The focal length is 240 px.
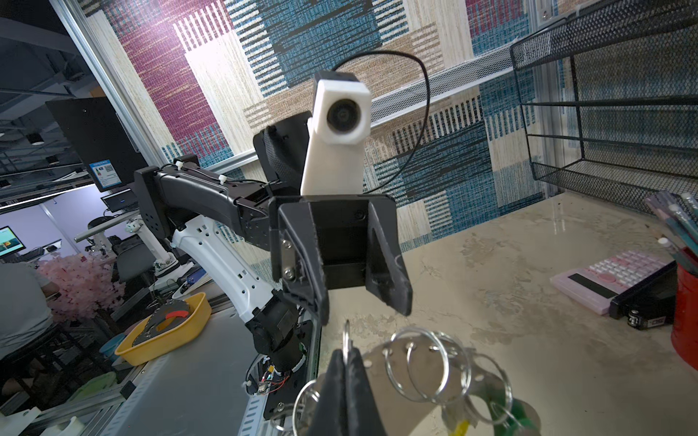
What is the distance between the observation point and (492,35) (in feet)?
1.991

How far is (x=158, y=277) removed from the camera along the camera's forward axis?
122.7 centimetres

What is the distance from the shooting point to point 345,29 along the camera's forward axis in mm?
599

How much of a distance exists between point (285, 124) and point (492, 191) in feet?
2.292

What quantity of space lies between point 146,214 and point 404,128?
0.604m

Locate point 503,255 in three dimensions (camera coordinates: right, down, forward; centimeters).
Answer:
(35.3, 8.4, 54.9)

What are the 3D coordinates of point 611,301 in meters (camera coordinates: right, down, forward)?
(0.374, 0.114, 0.345)

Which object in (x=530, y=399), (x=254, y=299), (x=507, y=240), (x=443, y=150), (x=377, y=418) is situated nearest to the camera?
(x=377, y=418)

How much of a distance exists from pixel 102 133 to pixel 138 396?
66.6 centimetres

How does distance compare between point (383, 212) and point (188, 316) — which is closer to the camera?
point (383, 212)

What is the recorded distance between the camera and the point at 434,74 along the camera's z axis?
611 mm

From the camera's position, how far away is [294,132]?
0.785 ft

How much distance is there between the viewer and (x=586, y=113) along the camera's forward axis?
0.563 metres

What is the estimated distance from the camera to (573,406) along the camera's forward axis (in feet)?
0.950

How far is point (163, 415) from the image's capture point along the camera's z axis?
1.711ft

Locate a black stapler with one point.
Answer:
[642, 298]

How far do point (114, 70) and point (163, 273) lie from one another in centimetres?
92.1

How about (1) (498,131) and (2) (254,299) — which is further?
(1) (498,131)
